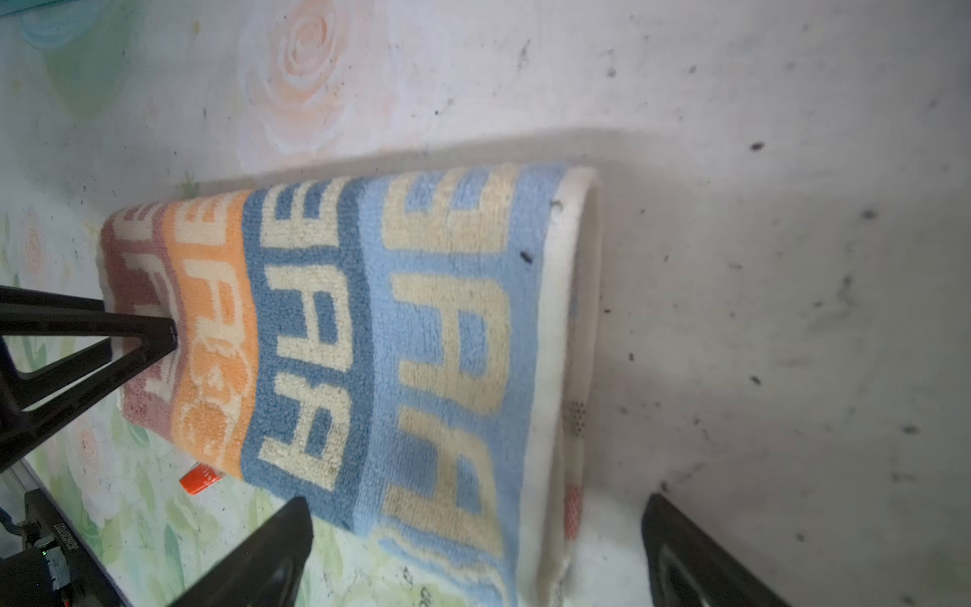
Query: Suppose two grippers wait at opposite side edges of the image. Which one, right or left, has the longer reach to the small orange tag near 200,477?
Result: right
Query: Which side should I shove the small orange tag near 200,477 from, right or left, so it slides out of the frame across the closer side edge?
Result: right
